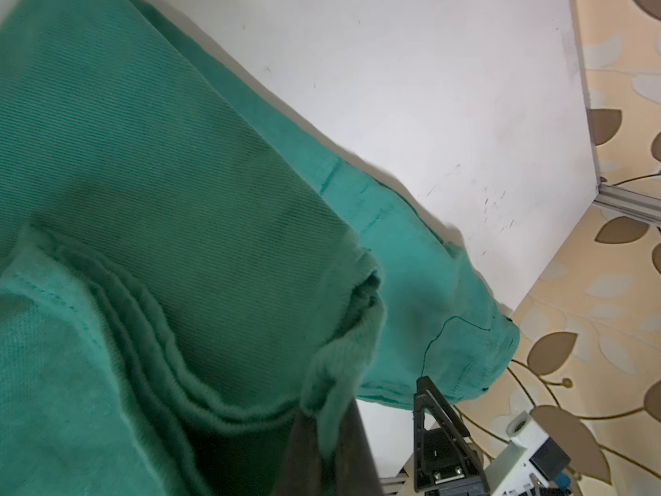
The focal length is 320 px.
Tell me: the spot at pixel [128, 58] or the spot at pixel [497, 213], which is nearer the camera? Answer: The spot at pixel [128, 58], I think.
Compared with the spot at pixel [347, 105], is the spot at pixel [581, 102] closer to the camera? Answer: no
quick check: the spot at pixel [476, 333] or the spot at pixel [365, 1] closer to cam? Answer: The spot at pixel [365, 1], it seems.
10 inches — is the spot at pixel [520, 57] closer than that to the camera? Answer: no
